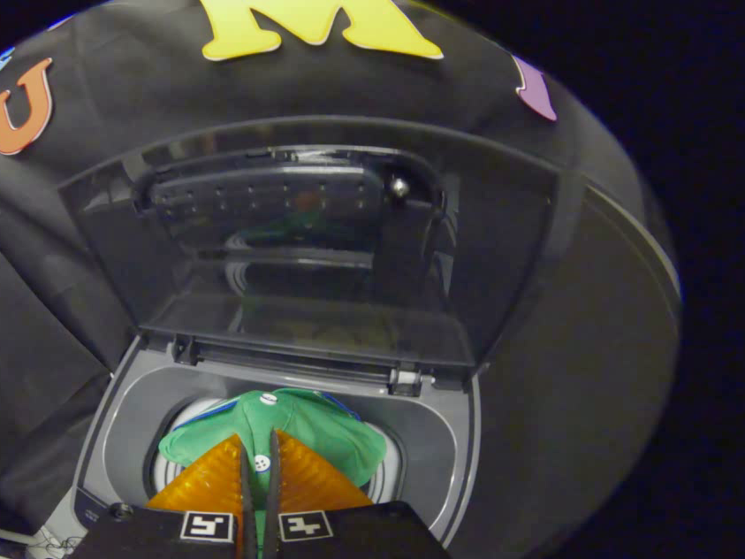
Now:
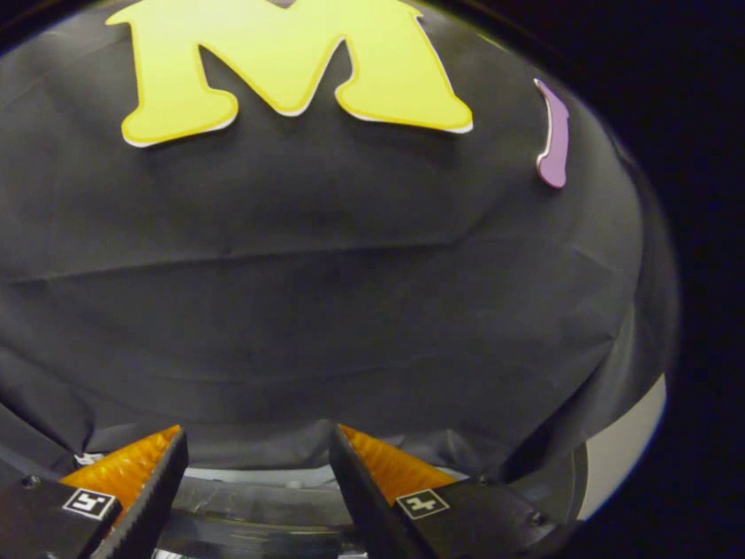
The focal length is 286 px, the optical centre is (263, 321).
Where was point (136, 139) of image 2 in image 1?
[213, 56]
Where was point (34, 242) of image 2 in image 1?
[114, 133]
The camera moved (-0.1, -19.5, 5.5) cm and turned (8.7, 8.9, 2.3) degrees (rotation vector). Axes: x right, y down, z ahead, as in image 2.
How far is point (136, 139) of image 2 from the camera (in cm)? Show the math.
In image 1: (213, 56)
Lens distortion: too large to triangulate
Depth ≈ 21.5 cm
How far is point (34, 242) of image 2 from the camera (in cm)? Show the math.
In image 1: (114, 133)
Lens distortion: too large to triangulate
Depth ≈ 30.4 cm
